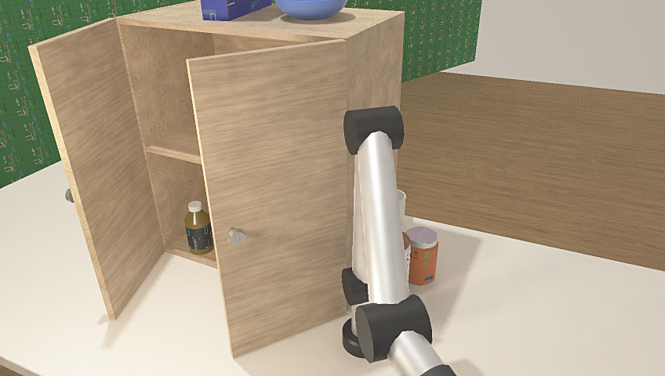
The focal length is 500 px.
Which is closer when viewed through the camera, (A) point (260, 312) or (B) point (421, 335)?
(B) point (421, 335)

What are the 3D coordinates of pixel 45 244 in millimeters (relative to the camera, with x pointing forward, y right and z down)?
(1275, -729, 144)

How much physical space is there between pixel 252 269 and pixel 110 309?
35.7cm

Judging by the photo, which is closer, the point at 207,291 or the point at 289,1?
the point at 289,1

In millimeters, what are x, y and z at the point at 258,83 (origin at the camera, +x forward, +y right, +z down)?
(730, -108, -152)

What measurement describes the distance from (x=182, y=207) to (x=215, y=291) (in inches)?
10.18

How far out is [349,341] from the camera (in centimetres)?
92.6

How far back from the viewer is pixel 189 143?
111.5 cm

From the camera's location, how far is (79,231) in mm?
1327

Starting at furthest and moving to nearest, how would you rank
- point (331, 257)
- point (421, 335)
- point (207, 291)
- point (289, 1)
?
point (207, 291)
point (331, 257)
point (289, 1)
point (421, 335)

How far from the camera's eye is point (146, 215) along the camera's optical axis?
1.13 m

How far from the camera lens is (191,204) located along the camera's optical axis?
3.851ft

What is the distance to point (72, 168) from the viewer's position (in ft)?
2.84

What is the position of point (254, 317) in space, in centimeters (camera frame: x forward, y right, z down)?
(91.4, -14.2, 23.6)

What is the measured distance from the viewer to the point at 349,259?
99.3 centimetres

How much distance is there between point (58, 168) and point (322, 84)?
1.27 meters

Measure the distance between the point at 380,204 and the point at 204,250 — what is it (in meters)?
0.68

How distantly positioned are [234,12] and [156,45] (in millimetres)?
235

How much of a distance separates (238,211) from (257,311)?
0.709 ft

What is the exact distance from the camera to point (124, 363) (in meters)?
0.93

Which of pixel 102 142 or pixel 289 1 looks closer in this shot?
pixel 289 1

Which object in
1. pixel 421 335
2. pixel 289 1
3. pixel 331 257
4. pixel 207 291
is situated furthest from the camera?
pixel 207 291

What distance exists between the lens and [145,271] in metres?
1.14
